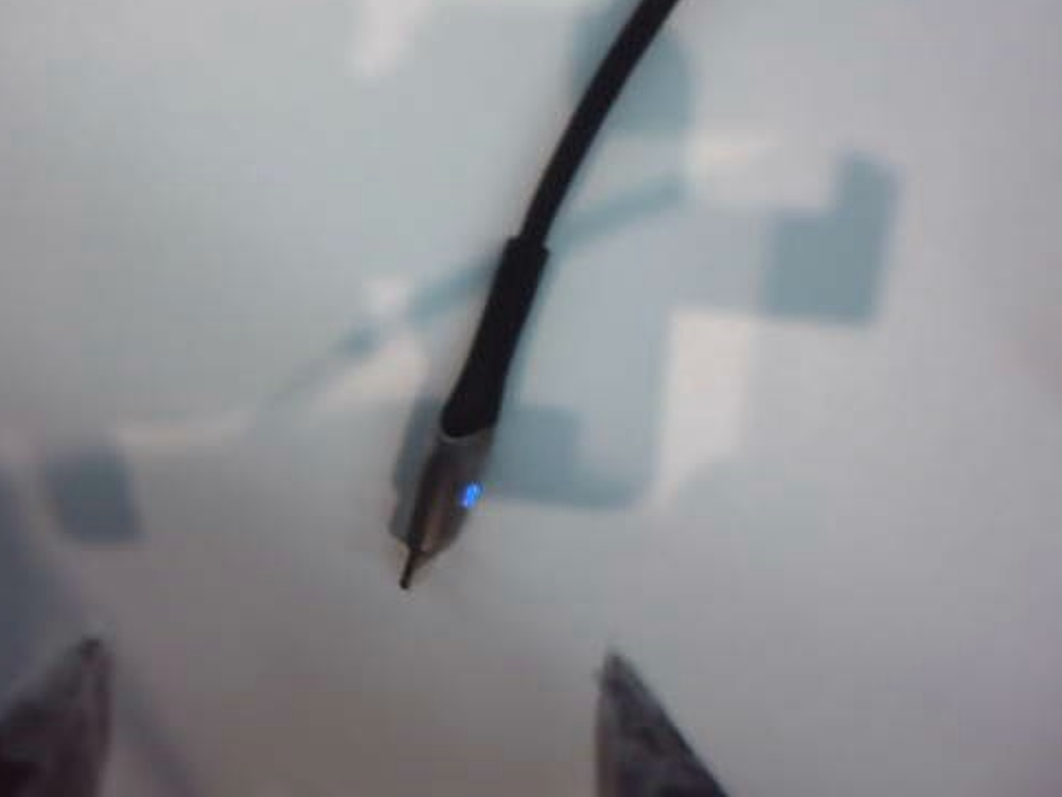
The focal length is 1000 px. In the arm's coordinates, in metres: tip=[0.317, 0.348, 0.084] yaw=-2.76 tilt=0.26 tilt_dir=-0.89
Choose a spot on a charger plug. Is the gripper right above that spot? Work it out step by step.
Charger plug: at (444, 501)
Spot straight below the gripper: (412, 437)
Gap right in the image: about 0.004 m
Gap up in the image: about -0.008 m
Image right, in the arm's axes = (cos(yaw), sin(yaw)) = (cos(-2.76), sin(-2.76)) = (-0.928, -0.372)
Image up, in the arm's axes = (-sin(yaw), cos(yaw)) = (0.372, -0.928)
Move = gap right * image right + gap up * image up = 0.004 * (-0.928, -0.372) + (-0.008) * (0.372, -0.928) = (-0.007, 0.006) m
New position = tip + move = (0.317, 0.348) + (-0.007, 0.006) = (0.310, 0.354) m
Distance to move = sqrt((-0.007)^2 + 0.006^2) = 0.009 m
Lined up (within 0.02 m)? 0.009 < 0.02, so yes
